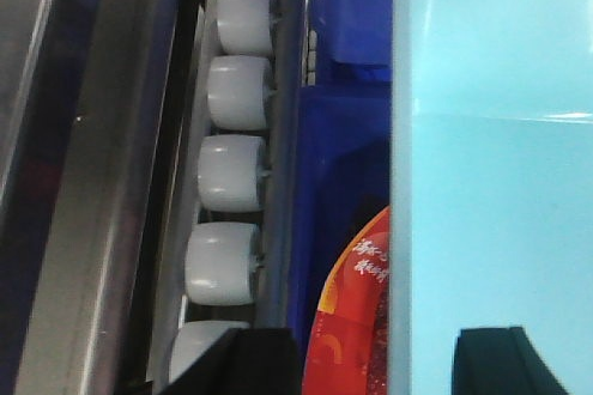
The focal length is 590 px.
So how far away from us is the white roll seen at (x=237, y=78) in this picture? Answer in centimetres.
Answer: 27.0 cm
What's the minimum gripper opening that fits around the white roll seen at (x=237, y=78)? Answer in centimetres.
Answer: 2.8 cm
